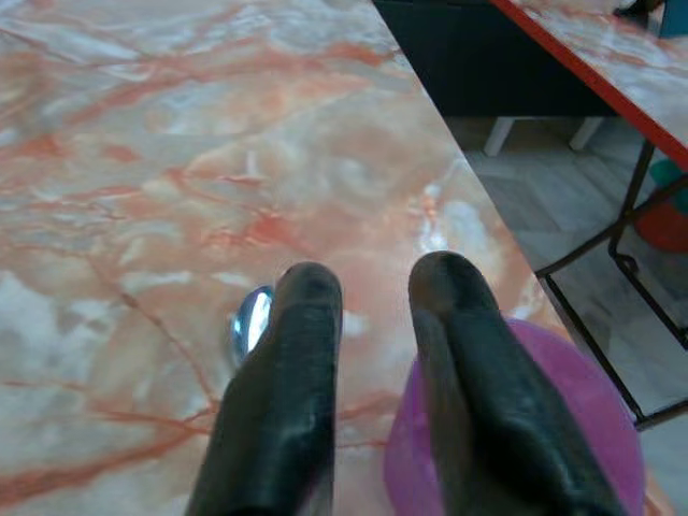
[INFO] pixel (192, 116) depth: 35.2 centimetres.
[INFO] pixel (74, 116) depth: 33.7 centimetres.
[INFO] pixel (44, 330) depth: 22.2 centimetres.
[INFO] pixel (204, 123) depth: 34.8 centimetres.
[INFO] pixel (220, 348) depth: 22.6 centimetres.
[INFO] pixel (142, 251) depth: 26.0 centimetres.
